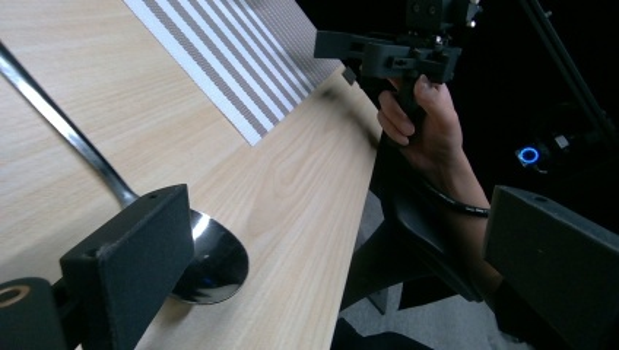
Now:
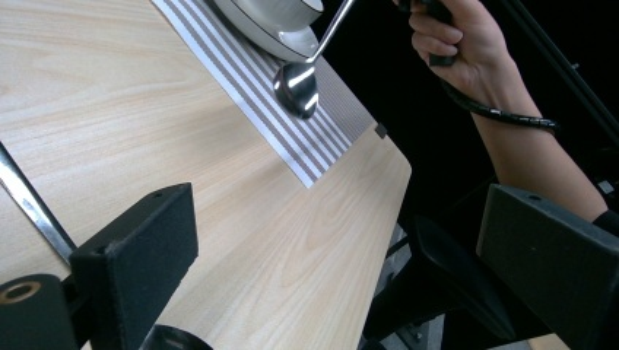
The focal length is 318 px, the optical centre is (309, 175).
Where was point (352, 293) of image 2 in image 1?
[316, 292]
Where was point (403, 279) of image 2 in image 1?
[373, 245]
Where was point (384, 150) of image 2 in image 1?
[353, 99]
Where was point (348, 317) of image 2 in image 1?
[310, 329]
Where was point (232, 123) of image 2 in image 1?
[126, 42]
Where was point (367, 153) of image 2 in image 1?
[333, 101]
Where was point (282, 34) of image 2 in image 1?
out of view
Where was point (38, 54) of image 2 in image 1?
out of view
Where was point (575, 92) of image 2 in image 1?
[544, 43]
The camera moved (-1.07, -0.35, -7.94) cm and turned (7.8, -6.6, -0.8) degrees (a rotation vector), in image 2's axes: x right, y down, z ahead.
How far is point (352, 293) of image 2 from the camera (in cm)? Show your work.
In image 1: (316, 292)
Lens distortion: small
Without the rotation = (316, 292) rotated by (-7.8, 6.6, 0.8) degrees = (353, 346)
Parallax in y = 346 − 293 = 53 px
Pixels from centre = 346 − 175 = 171 px
Depth = (focal length × move down − pixels from centre × move ahead) / parallax = (318 × (-0.35) − 171 × (-7.94)) / 53 = (-111.3 − (-1357.74)) / 53 = 1246.44 / 53 = 23.5 cm
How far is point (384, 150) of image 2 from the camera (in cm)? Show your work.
In image 1: (353, 99)
Lens distortion: small
Without the rotation = (353, 99) rotated by (-7.8, 6.6, 0.8) degrees = (390, 143)
Parallax in y = 143 − 150 = -7 px, too small to triangulate
Depth by eye ≈ 48.1 cm
